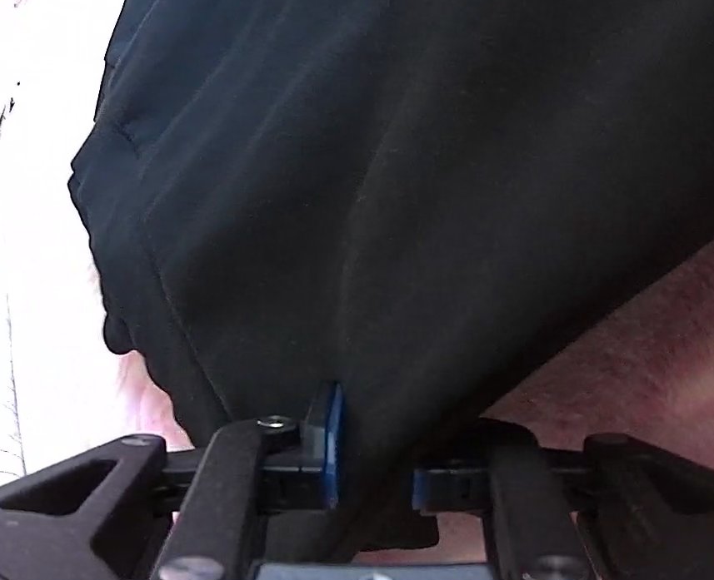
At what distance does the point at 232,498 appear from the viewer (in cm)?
8.3

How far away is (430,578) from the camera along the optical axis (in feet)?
0.214

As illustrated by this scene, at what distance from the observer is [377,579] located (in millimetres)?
66

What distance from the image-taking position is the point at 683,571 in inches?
2.34

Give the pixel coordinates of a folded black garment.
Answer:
(470,64)

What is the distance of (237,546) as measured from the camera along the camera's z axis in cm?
7.0
